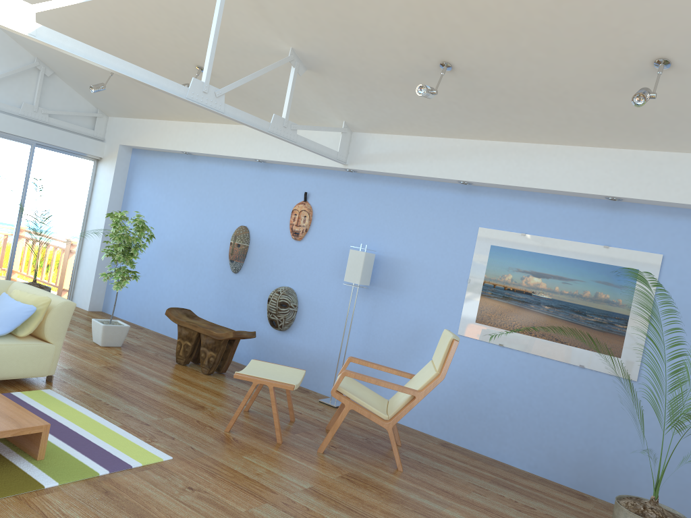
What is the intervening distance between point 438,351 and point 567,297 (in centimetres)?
110

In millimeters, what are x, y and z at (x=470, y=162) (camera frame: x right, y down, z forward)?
(1042, -805, 5010)

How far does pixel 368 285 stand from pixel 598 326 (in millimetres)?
2066

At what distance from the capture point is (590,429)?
449 centimetres

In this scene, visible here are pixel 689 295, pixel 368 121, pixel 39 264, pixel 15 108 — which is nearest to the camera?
pixel 689 295

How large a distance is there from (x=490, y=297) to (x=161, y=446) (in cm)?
280

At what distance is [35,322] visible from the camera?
4.40 meters

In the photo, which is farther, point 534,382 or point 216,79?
point 216,79

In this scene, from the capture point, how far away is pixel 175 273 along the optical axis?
7.21 meters

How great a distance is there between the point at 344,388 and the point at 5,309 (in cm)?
257

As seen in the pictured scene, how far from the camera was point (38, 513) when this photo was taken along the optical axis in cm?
272

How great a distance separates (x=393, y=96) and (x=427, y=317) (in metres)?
1.92

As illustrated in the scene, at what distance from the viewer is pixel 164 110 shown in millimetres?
7017

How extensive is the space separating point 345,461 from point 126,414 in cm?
158

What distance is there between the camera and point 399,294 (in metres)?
5.49

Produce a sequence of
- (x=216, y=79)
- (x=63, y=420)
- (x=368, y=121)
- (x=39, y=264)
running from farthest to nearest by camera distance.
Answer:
(x=39, y=264), (x=216, y=79), (x=368, y=121), (x=63, y=420)

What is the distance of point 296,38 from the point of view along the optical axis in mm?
4697

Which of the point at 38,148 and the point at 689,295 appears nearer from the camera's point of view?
the point at 689,295

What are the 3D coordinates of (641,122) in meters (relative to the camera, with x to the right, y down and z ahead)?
(1.99, -0.92, 4.02)

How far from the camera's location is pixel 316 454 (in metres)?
4.18

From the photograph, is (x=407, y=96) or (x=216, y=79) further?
(x=216, y=79)

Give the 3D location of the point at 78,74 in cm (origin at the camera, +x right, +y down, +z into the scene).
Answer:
(-313, -217, 703)

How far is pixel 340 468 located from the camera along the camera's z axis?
13.1 ft
